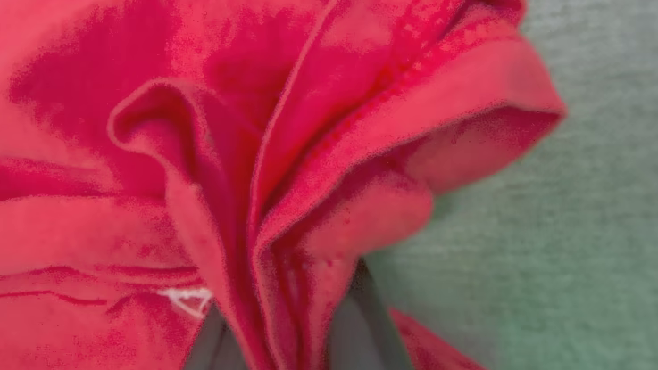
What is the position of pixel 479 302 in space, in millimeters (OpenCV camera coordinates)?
(30, 23, 90)

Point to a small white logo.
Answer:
(187, 300)

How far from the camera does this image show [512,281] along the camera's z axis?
0.089m

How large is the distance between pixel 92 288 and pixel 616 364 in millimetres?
112

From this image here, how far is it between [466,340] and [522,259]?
0.065 feet

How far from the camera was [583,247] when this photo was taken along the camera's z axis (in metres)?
0.086

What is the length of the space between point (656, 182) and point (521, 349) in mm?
40

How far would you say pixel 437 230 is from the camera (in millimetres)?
92

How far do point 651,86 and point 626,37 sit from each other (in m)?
0.010

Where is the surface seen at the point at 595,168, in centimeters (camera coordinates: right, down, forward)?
(5.0, -0.3, 8.6)

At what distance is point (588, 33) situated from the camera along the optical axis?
0.086 metres

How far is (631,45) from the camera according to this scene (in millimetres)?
84

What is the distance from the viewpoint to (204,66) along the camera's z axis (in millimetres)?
87

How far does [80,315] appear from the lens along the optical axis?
4.03 inches

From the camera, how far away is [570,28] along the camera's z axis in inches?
3.40
